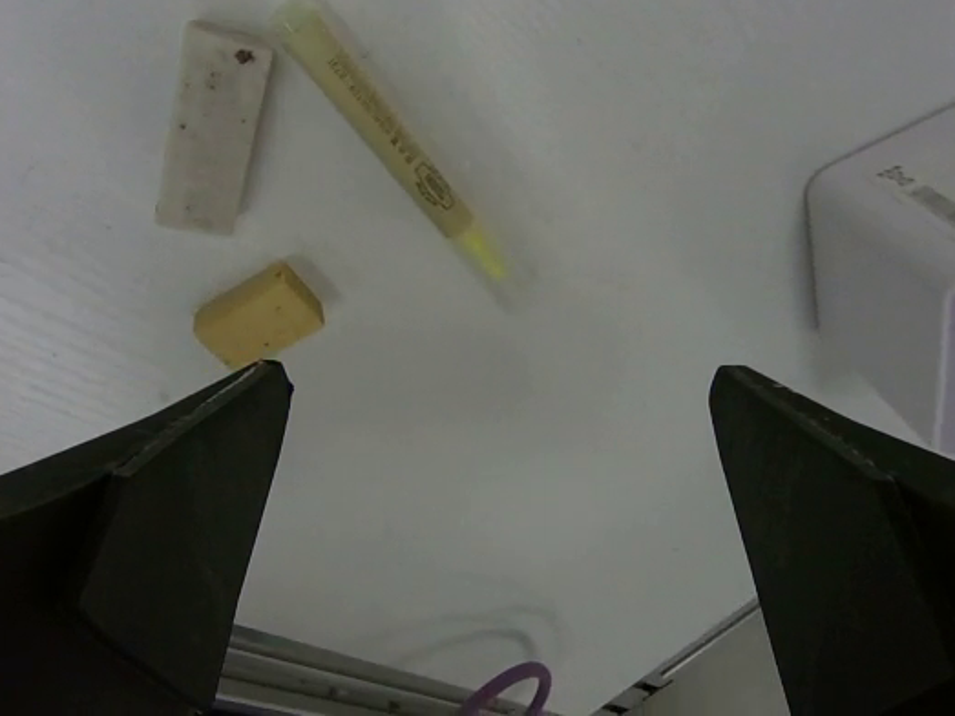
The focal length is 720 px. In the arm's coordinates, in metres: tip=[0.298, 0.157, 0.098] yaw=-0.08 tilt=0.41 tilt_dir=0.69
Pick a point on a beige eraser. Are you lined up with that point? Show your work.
Beige eraser: pixel (267, 313)
Where the gripper would land: (416, 202)
Error right in the picture ≈ -0.048 m
Error up in the picture ≈ -0.029 m
Picture right, in the arm's axes = (cos(yaw), sin(yaw)) = (cos(-0.08), sin(-0.08)) = (0.997, -0.080)
Picture up, in the arm's axes = (-sin(yaw), cos(yaw)) = (0.080, 0.997)
Move = error right * picture right + error up * picture up = -0.048 * (0.997, -0.080) + (-0.029) * (0.080, 0.997) = (-0.050, -0.025) m
New position = tip + move = (0.298, 0.157) + (-0.050, -0.025) = (0.248, 0.132) m
Length of the move = sqrt((-0.050)^2 + (-0.025)^2) = 0.056 m
Lined up (within 0.02 m)? 0.056 >= 0.02, so no
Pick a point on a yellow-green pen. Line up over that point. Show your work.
Yellow-green pen: pixel (304, 31)
Where the gripper would land: (416, 202)
Error right in the picture ≈ -0.025 m
Error up in the picture ≈ 0.051 m
Picture right, in the arm's axes = (cos(yaw), sin(yaw)) = (cos(-0.08), sin(-0.08)) = (0.997, -0.080)
Picture up, in the arm's axes = (-sin(yaw), cos(yaw)) = (0.080, 0.997)
Move = error right * picture right + error up * picture up = -0.025 * (0.997, -0.080) + 0.051 * (0.080, 0.997) = (-0.021, 0.053) m
New position = tip + move = (0.298, 0.157) + (-0.021, 0.053) = (0.277, 0.210) m
Length of the move = sqrt((-0.021)^2 + 0.053^2) = 0.057 m
Lined up before moving (within 0.02 m)? 0.057 >= 0.02, so no
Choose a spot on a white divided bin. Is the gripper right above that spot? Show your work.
White divided bin: pixel (948, 227)
Where the gripper would land: (416, 202)
Error right in the picture ≈ 0.161 m
Error up in the picture ≈ -0.013 m
Picture right, in the arm's axes = (cos(yaw), sin(yaw)) = (cos(-0.08), sin(-0.08)) = (0.997, -0.080)
Picture up, in the arm's axes = (-sin(yaw), cos(yaw)) = (0.080, 0.997)
Move = error right * picture right + error up * picture up = 0.161 * (0.997, -0.080) + (-0.013) * (0.080, 0.997) = (0.159, -0.026) m
New position = tip + move = (0.298, 0.157) + (0.159, -0.026) = (0.457, 0.131) m
Length of the move = sqrt(0.159^2 + (-0.026)^2) = 0.161 m
Lined up (within 0.02 m)? 0.161 >= 0.02, so no
